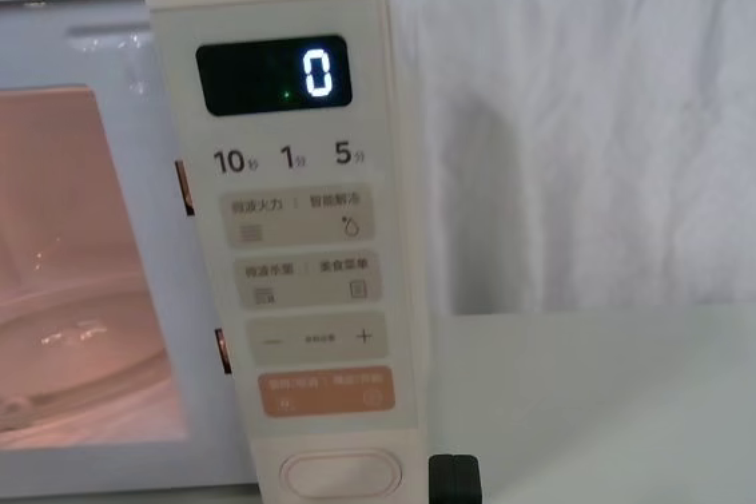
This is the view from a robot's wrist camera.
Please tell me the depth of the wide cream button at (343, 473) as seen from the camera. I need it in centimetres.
25.2 centimetres.

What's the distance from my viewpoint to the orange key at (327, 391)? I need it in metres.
0.234 metres.

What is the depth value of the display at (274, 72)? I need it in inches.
7.3 inches.

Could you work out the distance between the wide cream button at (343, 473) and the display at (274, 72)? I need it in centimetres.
17.9 centimetres.

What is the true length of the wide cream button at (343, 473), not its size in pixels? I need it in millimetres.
57 millimetres.

